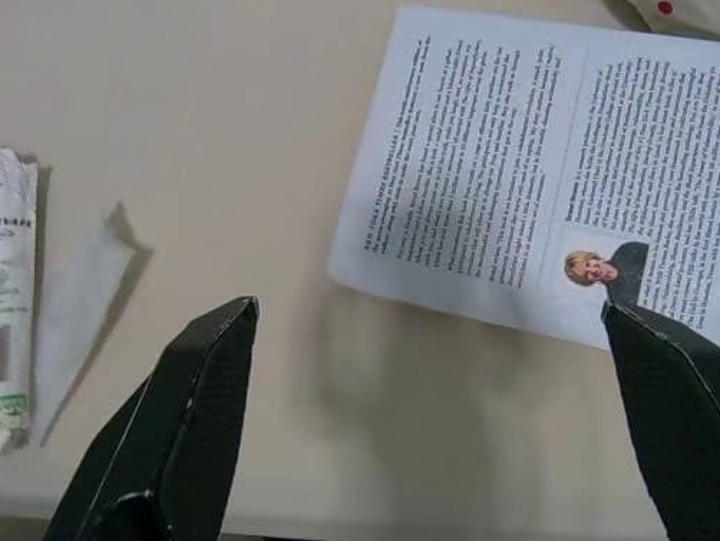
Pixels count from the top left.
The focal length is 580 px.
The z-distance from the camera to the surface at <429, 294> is 252 mm.
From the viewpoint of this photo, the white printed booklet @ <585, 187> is 232 mm away.
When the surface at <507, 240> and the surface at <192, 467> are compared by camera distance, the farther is the surface at <507, 240>.
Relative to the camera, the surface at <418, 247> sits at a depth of 252 mm.
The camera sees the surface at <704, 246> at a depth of 218 mm.
